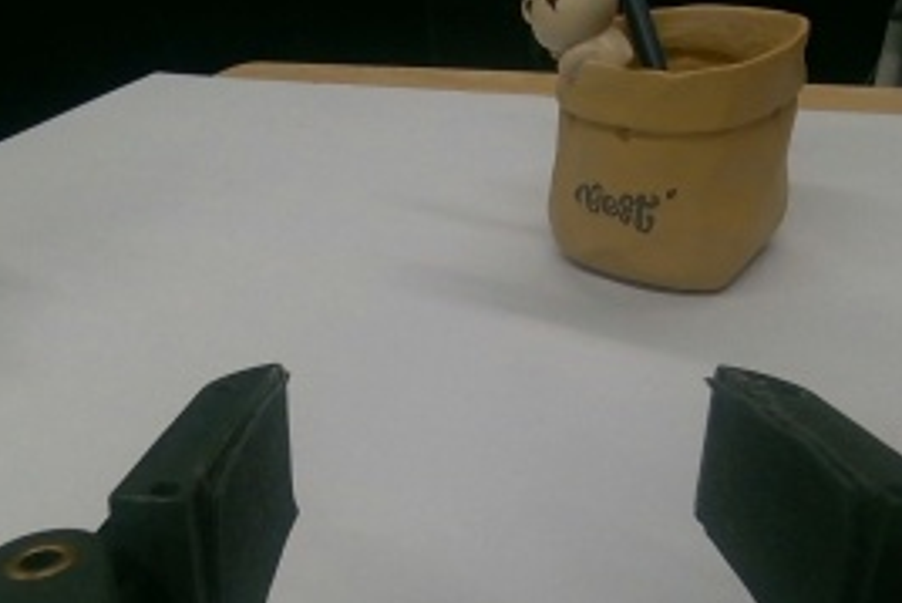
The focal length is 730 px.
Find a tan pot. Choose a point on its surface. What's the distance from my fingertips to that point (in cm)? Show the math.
Where the fingertips would meet: at (490, 446), depth: about 11.2 cm
Tan pot: at (674, 136), depth: about 22.1 cm
Ahead = object depth - fingertip depth = 22.1 - 11.2 = 10.9 cm
Right of the fingertips: about 6.5 cm
Down from the fingertips: about -8.6 cm
Total distance = sqrt(ahead^2 + right^2 + down^2) = sqrt(10.9^2 + 6.5^2 + (-8.6)^2) = 15.3 cm
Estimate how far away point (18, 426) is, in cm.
26.5
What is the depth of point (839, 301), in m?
0.240
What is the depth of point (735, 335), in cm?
23.6
